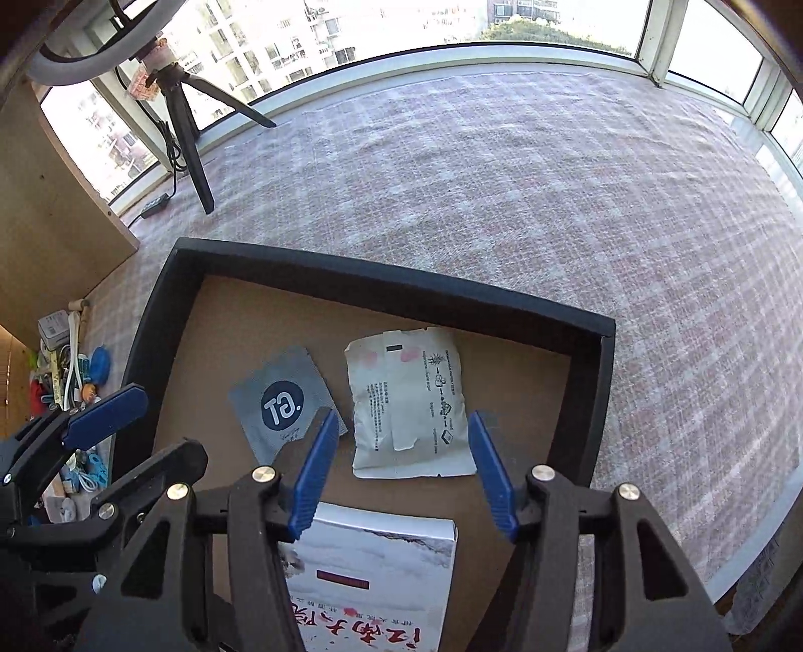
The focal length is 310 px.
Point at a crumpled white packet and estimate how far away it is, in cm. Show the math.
Location: (409, 401)
Endpoints: (404, 330), (415, 478)
Size in pixels = √((415 - 404)² + (478 - 330)²) = 148 px
True size ≈ 8.5 cm
Depth = focal length × true size / size in pixels = 310 × 8.5 / 148 = 17.8 cm
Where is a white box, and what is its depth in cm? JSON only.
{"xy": [372, 577], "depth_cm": 12.3}
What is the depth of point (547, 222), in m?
0.206
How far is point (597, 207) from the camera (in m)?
0.204
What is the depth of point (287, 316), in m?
0.209
